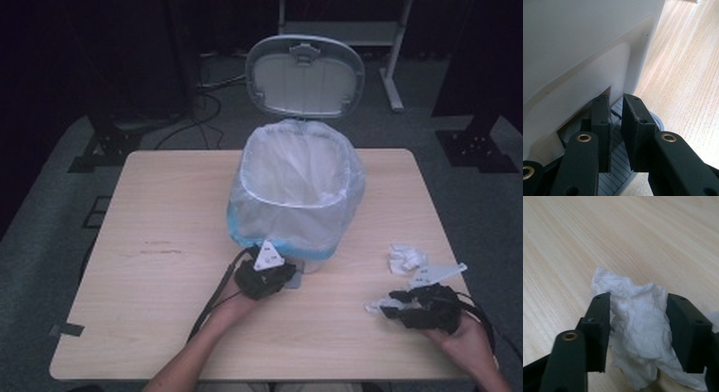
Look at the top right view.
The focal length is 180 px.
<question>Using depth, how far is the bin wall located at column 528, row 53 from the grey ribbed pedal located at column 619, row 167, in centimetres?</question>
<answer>7.0 cm</answer>
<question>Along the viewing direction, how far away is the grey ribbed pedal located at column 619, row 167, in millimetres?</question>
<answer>90 mm</answer>
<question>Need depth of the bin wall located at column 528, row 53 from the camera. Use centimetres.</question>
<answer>4.3 cm</answer>
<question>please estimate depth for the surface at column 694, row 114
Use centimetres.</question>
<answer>13.8 cm</answer>
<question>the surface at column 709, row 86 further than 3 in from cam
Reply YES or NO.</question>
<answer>YES</answer>
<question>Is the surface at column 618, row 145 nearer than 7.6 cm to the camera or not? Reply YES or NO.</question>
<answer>NO</answer>
